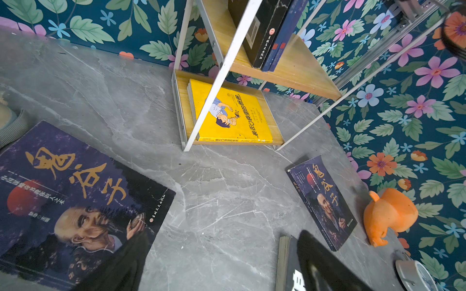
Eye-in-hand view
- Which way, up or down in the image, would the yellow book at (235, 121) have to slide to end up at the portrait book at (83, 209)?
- Down.
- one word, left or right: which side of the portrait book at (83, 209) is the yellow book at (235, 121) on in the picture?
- Right.
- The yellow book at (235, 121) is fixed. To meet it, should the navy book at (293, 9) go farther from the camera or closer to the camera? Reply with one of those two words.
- Farther.
